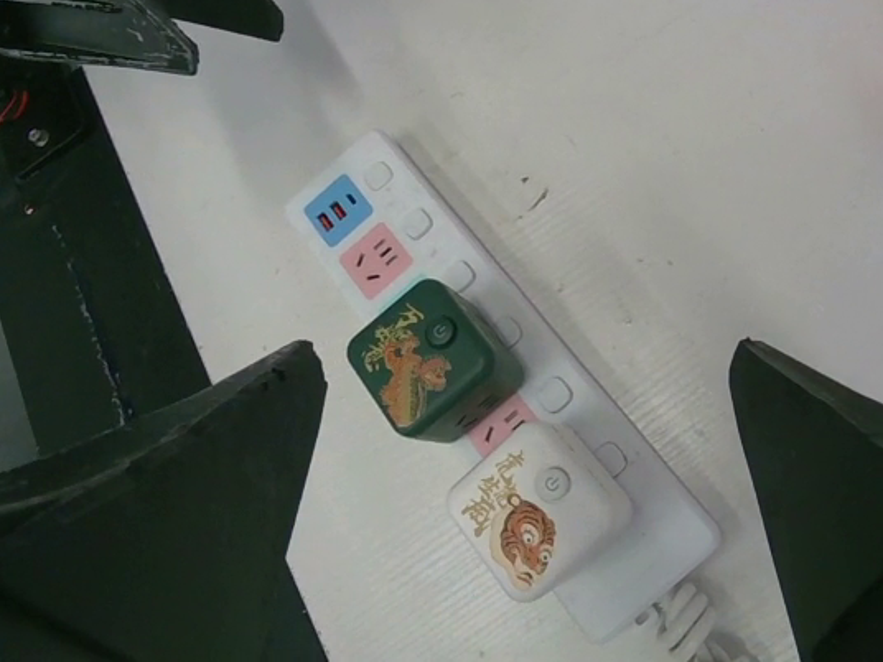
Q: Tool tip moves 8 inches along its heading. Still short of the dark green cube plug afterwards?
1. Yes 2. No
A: 2
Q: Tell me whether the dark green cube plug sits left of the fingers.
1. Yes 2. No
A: 1
